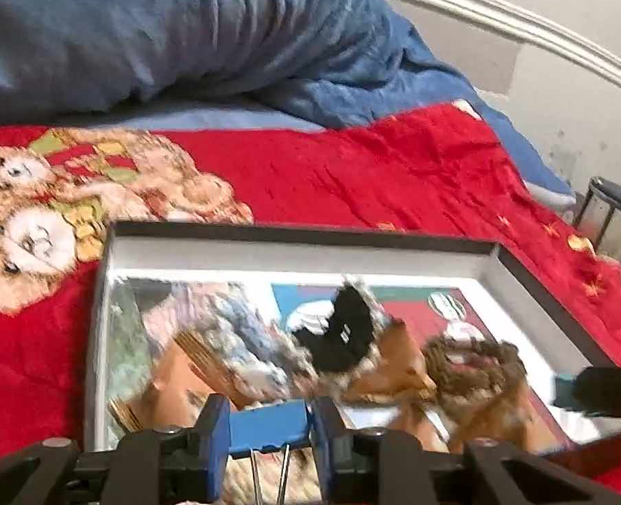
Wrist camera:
pixel of the black scrunchie: (341, 328)
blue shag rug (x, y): Not in the image.
estimated 3D distance, point (552, 46) to point (561, 44): 3.8 cm.
nearer of point (395, 51) and point (588, 285): Point (588, 285).
nearest to cam (the rumpled blue duvet at pixel (70, 6)|point (217, 371)): Point (217, 371).
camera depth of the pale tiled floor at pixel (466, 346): Can't see any pale tiled floor.
shallow black box position in the image: (537, 292)
larger camera distance the bluish-white scrunchie at pixel (248, 338) or point (578, 106): Point (578, 106).
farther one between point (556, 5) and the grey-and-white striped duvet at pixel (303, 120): No grey-and-white striped duvet visible.
